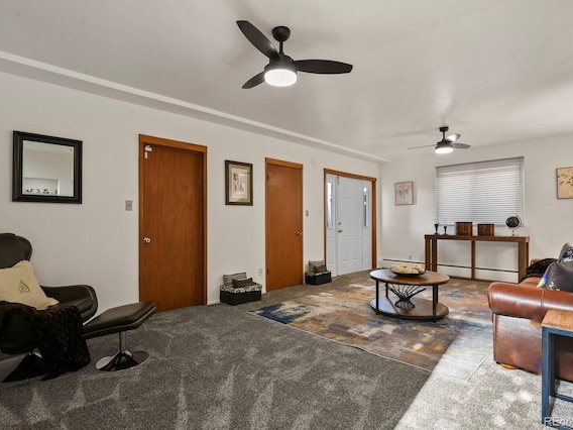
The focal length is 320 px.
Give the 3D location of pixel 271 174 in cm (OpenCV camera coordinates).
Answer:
(-24, -66, 517)

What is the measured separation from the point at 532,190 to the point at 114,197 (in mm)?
6446

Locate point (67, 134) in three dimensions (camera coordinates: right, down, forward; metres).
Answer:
(-2.16, -0.79, 3.15)

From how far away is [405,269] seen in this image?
12.1 ft

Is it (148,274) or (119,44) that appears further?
(148,274)

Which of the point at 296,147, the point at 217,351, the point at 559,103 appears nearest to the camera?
the point at 217,351

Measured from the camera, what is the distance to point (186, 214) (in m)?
4.16

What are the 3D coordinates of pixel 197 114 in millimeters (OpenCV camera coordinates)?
(-1121, -1261, 4016)

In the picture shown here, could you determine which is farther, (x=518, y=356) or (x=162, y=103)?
(x=162, y=103)

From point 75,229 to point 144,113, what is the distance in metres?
1.50

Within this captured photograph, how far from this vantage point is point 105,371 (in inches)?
92.8

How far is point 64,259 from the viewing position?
10.2ft

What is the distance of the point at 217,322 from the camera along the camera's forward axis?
349cm

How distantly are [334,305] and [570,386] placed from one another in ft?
7.80

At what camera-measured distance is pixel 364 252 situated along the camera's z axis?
23.1 feet

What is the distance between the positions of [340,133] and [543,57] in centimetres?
276

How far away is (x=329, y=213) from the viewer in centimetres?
620

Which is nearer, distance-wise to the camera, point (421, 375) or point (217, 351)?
point (421, 375)

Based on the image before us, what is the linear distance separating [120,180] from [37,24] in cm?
160

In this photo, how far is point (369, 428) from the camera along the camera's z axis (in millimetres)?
1712

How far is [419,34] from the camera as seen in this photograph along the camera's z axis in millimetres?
2390

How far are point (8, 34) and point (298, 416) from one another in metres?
3.28

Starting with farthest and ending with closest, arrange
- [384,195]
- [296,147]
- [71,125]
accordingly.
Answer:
[384,195]
[296,147]
[71,125]
